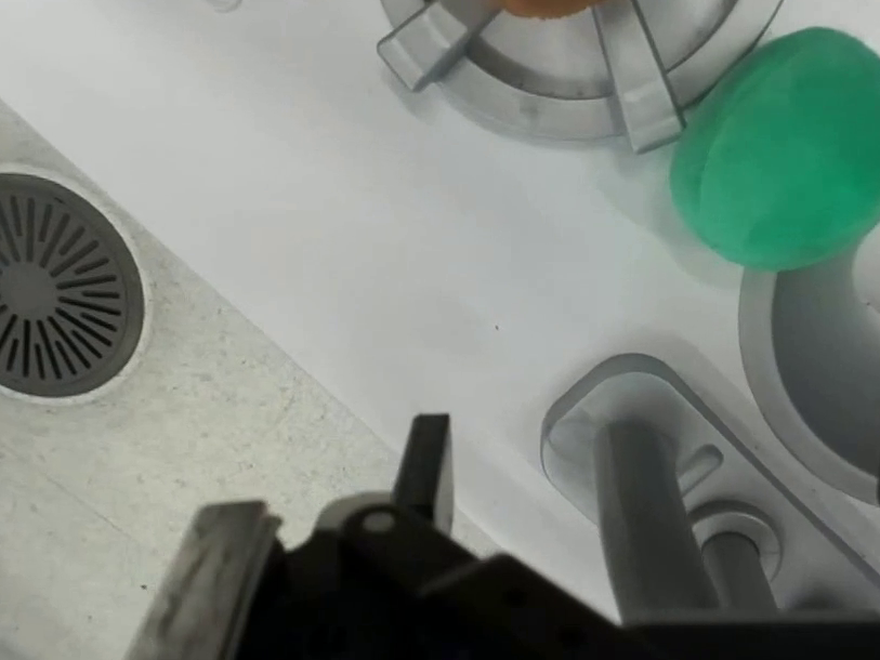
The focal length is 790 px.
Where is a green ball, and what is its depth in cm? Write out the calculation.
Pixel: (795, 158)
Edges: (722, 80), (871, 229)
Size in pixels = sqrt((871 - 722)**2 + (229 - 80)**2) = 211 px
Real size ~ 6.0 cm
Distance = focal length * real size / size in pixels = 790 * 6.0 / 211 = 22.5 cm
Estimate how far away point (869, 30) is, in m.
0.26
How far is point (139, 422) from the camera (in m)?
0.93
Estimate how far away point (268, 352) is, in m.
0.90
